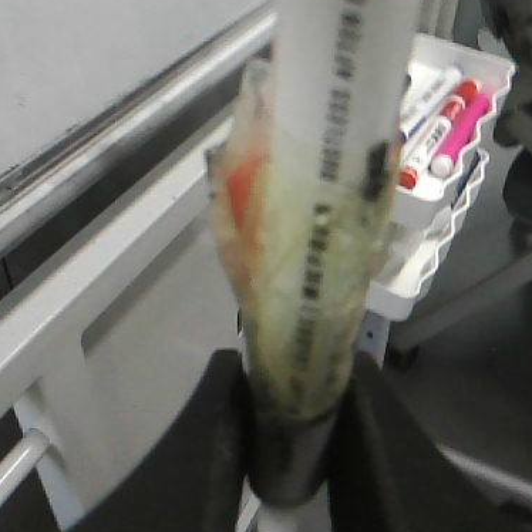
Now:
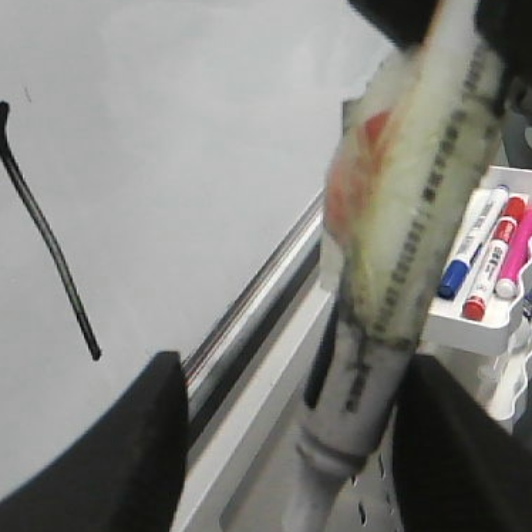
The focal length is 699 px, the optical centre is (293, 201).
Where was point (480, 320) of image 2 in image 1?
[411, 190]
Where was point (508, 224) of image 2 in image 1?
[456, 104]
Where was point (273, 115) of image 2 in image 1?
out of view
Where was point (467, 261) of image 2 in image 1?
[406, 131]
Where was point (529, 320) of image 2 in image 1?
[452, 208]
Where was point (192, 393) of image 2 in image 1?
[79, 175]
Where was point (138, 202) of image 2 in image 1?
out of view
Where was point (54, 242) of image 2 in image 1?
out of view
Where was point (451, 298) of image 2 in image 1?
hidden
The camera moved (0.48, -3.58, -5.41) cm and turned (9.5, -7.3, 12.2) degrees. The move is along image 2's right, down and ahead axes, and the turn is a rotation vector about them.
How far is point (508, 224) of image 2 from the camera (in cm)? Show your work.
Same point in image 1: (456, 104)
Lens distortion: small
Without the rotation = (456, 104) rotated by (-9.5, 7.3, -12.2) degrees = (537, 176)
Disparity in y = 176 - 224 = -48 px
Pixels from centre = 176 - 201 = -25 px
Depth = (focal length * move down - pixels from centre * move ahead) / disparity = (699 * (-3.58) - (-25) * (-5.41)) / (-48) = (-2502.42 - 135.25) / (-48) = -2637.67 / (-48) = 55.0 cm
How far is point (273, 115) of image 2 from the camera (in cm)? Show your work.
Same point in image 1: out of view, so can't triangulate
Depth by eye ~ 32.2 cm
